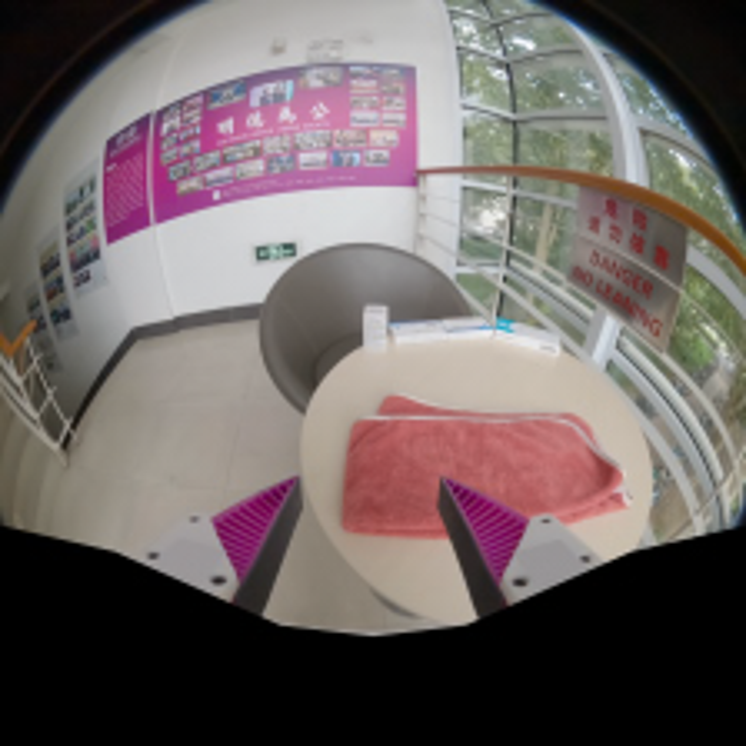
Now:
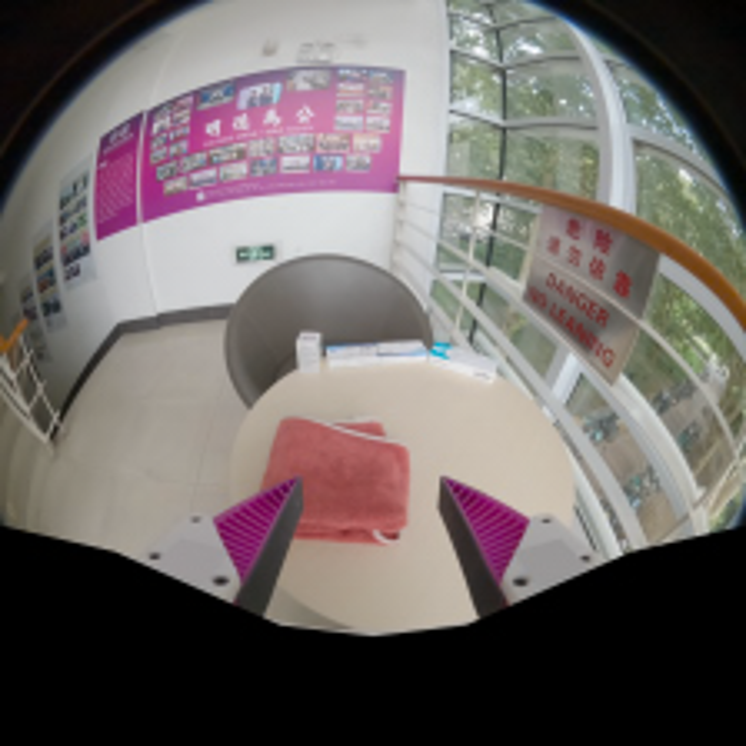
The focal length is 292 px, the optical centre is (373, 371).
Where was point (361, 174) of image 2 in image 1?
[380, 169]
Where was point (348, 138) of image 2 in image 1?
[364, 133]
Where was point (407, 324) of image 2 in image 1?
[450, 307]
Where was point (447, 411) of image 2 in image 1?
[526, 382]
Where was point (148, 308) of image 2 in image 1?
[164, 311]
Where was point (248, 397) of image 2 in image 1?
[288, 391]
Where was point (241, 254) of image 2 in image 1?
[261, 253]
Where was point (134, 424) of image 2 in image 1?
[155, 429]
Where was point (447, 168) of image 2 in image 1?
[465, 160]
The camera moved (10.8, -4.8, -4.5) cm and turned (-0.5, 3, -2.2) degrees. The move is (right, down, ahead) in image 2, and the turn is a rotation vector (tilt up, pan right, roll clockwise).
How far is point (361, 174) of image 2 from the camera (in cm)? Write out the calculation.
Same point in image 1: (380, 169)
Lens distortion: too large to triangulate
Depth by eye ≈ 184.9 cm
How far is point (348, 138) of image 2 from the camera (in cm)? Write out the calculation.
Same point in image 1: (364, 133)
Lens distortion: too large to triangulate
Depth by eye ≈ 163.6 cm
